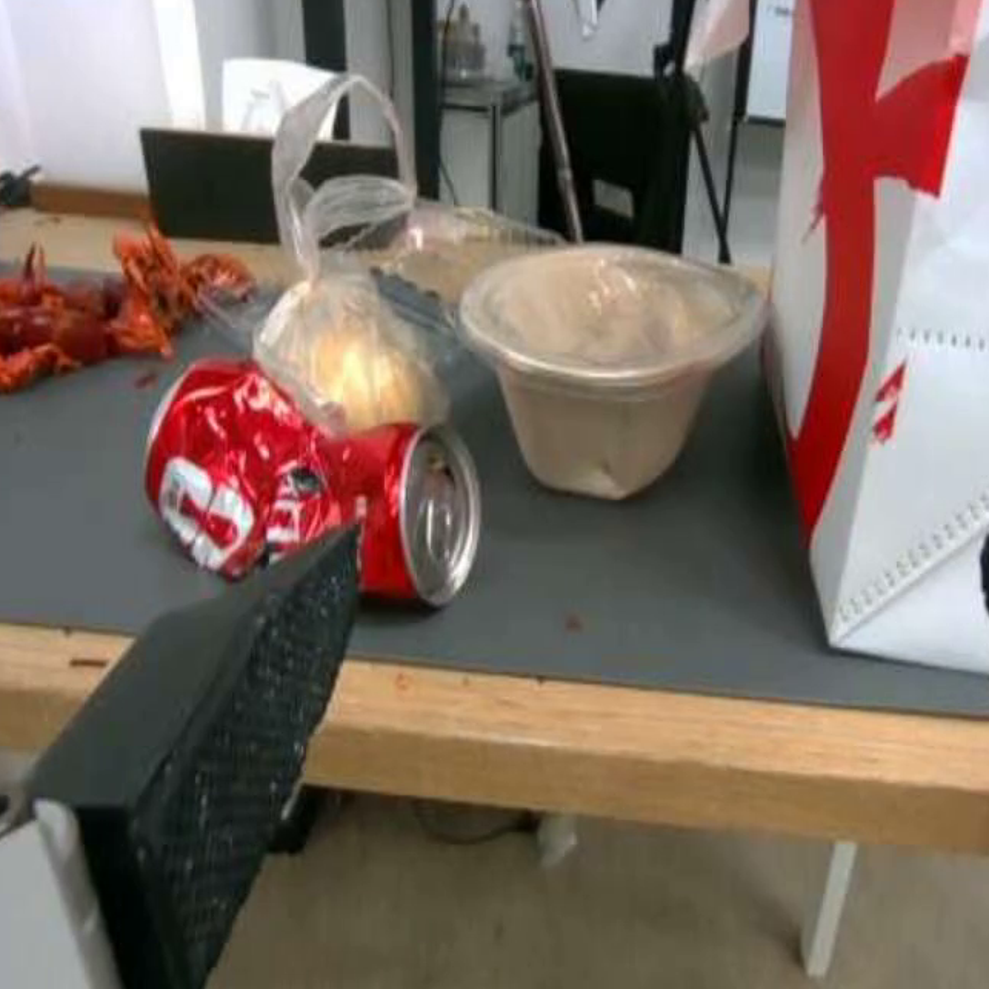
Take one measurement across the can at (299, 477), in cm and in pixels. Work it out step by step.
Real span: about 13.8 cm
Edges: (147, 457), (479, 502)
Apparent span = sqrt((479 - 147)^2 + (502 - 457)^2) = 335 px
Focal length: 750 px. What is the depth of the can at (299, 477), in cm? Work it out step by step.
Depth = focal length * real span / apparent span = 750 * 13.8 / 335 = 30.9 cm
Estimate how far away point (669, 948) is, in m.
1.169
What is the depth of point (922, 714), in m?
0.260
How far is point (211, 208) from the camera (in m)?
0.755
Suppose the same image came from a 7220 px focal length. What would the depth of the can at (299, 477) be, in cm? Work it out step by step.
Depth = focal length * real span / apparent span = 7220 * 13.8 / 335 = 297.4 cm
